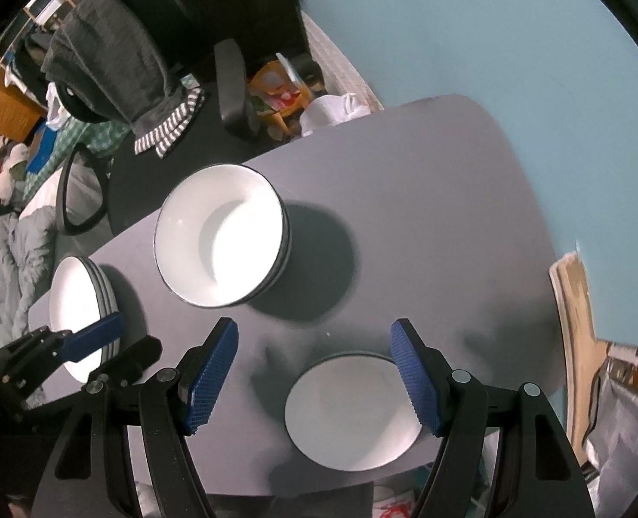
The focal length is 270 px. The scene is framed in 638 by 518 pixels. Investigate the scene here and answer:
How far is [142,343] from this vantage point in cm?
12.0

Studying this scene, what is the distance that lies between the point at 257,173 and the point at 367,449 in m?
0.232

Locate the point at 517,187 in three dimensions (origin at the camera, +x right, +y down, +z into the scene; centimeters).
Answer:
(21.9, -7.8, 22.4)

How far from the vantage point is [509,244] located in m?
0.222

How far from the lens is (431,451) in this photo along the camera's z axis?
0.686ft

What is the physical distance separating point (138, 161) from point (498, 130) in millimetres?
784

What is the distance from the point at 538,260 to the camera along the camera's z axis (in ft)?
0.701

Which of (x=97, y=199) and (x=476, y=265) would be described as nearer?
(x=476, y=265)

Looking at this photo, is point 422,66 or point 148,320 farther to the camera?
point 422,66

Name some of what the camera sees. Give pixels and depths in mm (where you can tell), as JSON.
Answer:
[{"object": "grey table", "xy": [411, 201], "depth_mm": 242}, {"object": "teal wall", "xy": [497, 42]}, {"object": "single white bowl", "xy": [353, 412], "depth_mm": 177}, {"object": "black office chair", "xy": [188, 150], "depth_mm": 541}]

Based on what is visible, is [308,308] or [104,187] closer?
[308,308]

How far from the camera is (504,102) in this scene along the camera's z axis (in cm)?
19.7

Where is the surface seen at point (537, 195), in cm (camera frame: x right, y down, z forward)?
(24.3, -7.0, 21.5)

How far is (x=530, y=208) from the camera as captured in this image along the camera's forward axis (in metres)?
0.220

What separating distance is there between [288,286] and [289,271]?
1.5cm

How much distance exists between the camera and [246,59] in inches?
29.68

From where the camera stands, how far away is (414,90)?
1.230 ft

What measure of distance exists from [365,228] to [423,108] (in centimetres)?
16.0
